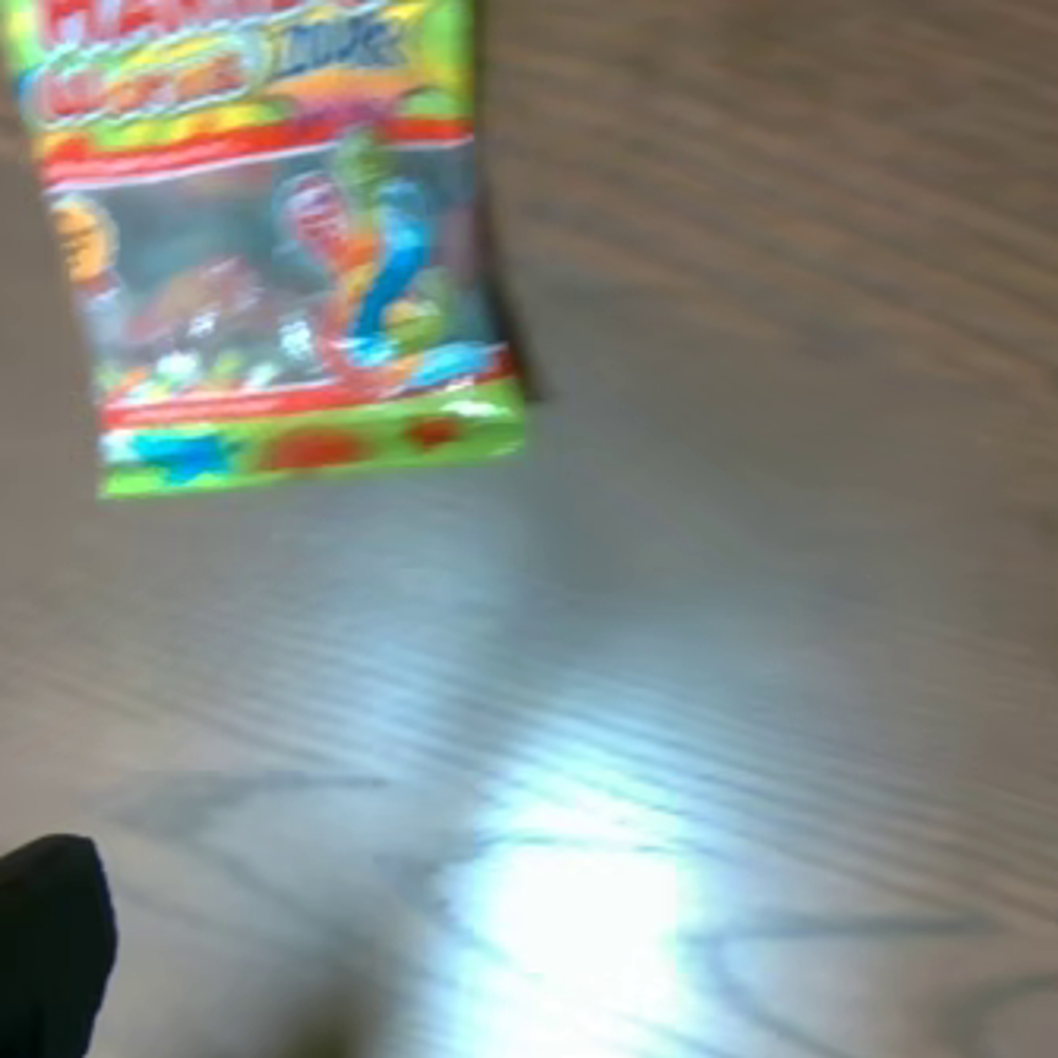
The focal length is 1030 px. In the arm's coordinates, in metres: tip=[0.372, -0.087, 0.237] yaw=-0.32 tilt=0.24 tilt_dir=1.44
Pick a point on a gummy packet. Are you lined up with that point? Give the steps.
Gummy packet: pixel (241, 90)
Spot straight below the gripper: (614, 472)
Gap right in the picture ≈ -0.108 m
Gap up in the picture ≈ 0.112 m
Picture right, in the arm's axes = (cos(yaw), sin(yaw)) = (cos(-0.32), sin(-0.32)) = (0.949, -0.315)
Picture up, in the arm's axes = (-sin(yaw), cos(yaw)) = (0.315, 0.949)
Move = gap right · picture right + gap up · picture up = -0.108 · (0.949, -0.315) + 0.112 · (0.315, 0.949) = (-0.067, 0.140) m
Target = tip + move = (0.372, -0.087) + (-0.067, 0.140) = (0.305, 0.053) m
Length of the move = √((-0.067)² + 0.140²) = 0.155 m
Lined up (within 0.02 m)? 0.155 ≥ 0.02, so no
